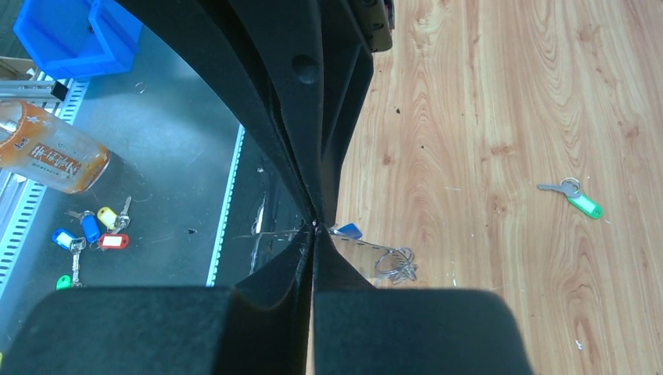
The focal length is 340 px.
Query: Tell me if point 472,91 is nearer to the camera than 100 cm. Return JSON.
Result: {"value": true}
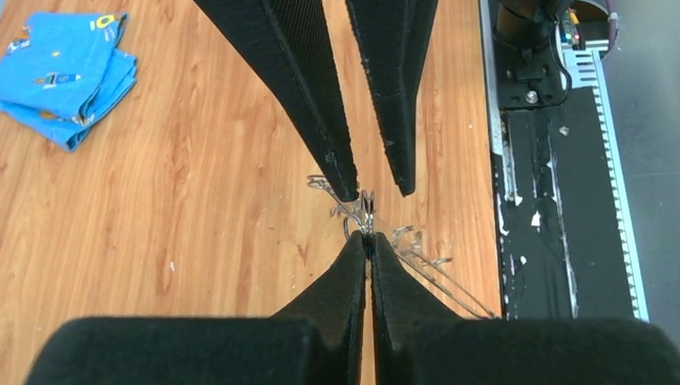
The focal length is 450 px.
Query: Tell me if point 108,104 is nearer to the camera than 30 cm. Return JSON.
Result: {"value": false}
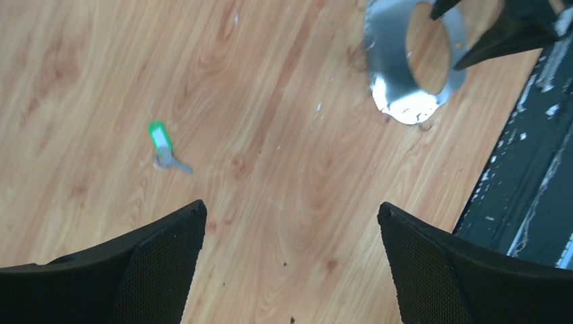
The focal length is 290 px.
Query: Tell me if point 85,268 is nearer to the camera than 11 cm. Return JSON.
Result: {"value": true}
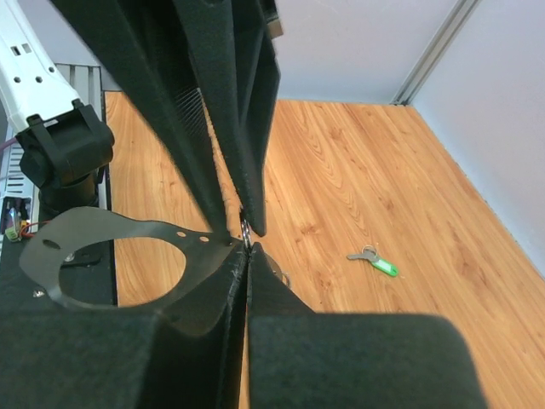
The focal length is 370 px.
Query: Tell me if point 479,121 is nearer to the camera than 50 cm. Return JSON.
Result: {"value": false}
